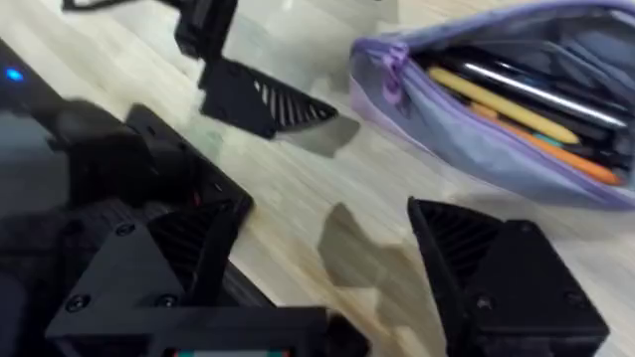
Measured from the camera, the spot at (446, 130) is 23.5cm away.
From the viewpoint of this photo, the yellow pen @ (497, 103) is 26.8cm away.
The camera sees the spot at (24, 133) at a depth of 25.9cm.
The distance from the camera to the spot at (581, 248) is 27.2cm.
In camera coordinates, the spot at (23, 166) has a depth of 25.0cm.
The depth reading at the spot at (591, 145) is 25.5cm.
